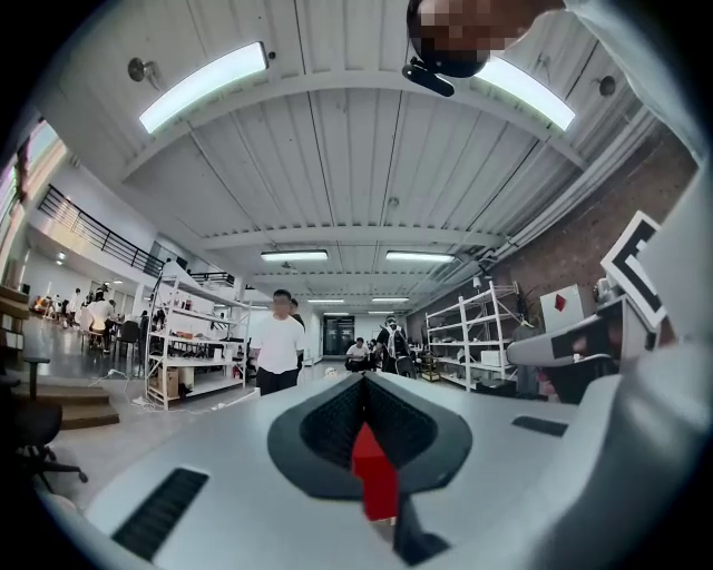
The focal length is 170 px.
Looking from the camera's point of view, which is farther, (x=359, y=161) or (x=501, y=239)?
(x=501, y=239)

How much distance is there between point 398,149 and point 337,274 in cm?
331.3

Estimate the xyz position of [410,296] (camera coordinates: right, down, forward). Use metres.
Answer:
(1.755, 0.254, 5.622)

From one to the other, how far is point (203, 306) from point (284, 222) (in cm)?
418.9

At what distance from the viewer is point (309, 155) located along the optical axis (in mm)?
1396

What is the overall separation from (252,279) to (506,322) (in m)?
6.064

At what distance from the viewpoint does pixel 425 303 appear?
19.175 ft

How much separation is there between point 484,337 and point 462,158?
3.406 metres

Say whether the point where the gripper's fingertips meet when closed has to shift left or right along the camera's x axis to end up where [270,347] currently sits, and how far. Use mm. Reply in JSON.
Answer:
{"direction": "left", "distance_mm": 851}

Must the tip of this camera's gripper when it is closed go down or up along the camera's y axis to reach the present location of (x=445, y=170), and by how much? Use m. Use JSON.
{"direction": "up", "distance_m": 1.378}

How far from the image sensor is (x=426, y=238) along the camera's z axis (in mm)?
2475

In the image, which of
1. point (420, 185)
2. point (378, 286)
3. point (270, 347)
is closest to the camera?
point (270, 347)

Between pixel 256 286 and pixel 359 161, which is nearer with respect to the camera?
pixel 359 161

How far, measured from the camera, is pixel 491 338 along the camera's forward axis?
9.558 ft

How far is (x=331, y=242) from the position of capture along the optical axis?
2.963 metres

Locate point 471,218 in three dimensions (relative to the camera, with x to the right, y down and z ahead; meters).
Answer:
(1.761, -1.110, 2.234)

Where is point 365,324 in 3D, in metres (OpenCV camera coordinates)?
(0.245, 1.313, 6.156)

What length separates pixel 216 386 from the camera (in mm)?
2172

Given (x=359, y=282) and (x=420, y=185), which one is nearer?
(x=420, y=185)

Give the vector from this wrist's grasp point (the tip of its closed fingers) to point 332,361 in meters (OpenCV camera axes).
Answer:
(-1.025, 2.681, 5.930)

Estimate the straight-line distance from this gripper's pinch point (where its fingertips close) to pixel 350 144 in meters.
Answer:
1.878

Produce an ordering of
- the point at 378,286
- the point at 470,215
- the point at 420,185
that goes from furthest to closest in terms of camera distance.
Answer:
1. the point at 378,286
2. the point at 470,215
3. the point at 420,185

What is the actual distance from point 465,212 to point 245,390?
5.105 metres

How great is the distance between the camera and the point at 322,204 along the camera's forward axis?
2.081 meters

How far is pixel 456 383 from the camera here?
3390 mm

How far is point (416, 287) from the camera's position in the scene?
5147 millimetres

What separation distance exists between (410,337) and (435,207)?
532.3 centimetres
